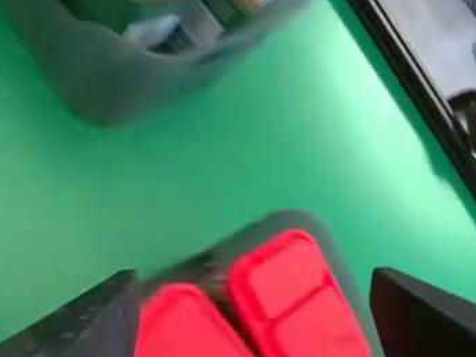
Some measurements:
> Which way does the dark grey plastic tray at 114,80 travel if it's shoved outward, away from the photo's middle, right or left?
left
> Relative to the dark grey plastic tray at 114,80, is steering to the right a move away from or toward it?
away from
